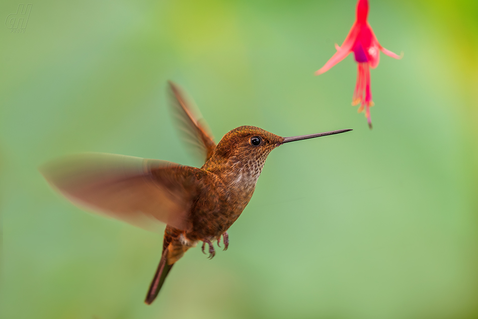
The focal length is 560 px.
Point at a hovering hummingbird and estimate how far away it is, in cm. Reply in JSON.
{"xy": [173, 185], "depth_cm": 24.6}
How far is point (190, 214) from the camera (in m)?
0.264
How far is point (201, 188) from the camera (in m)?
0.255
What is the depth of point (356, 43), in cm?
26.0
